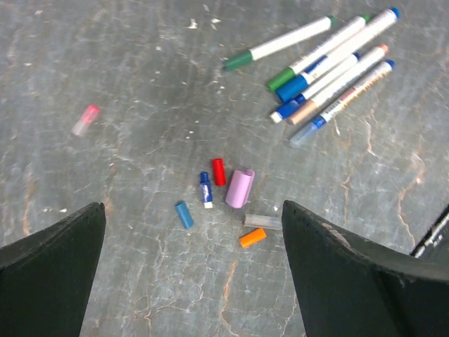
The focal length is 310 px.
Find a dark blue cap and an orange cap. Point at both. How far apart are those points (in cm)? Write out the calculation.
Dark blue cap: at (181, 210), depth ≈ 35.4 cm
Orange cap: at (254, 236), depth ≈ 35.3 cm
Gap in the image plane ≈ 9.0 cm
Depth gap = 35.4 - 35.3 = 0.1 cm
Straight-line distance = √(gap in the image plane² + depth gap²) = √(9.0² + 0.1²) = 9.0 cm
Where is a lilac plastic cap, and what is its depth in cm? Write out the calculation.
Pixel: (240, 187)
Edge pixels: (234, 207), (244, 172)
Size in pixels = √((244 - 234)² + (207 - 172)²) = 36 px
Physical size ≈ 4.1 cm
Distance from the camera = focal length · physical size / size in pixels = 310 · 4.1 / 36 = 35.3 cm
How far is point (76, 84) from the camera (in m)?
0.35
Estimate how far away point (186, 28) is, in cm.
33.5
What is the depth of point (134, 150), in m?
0.36
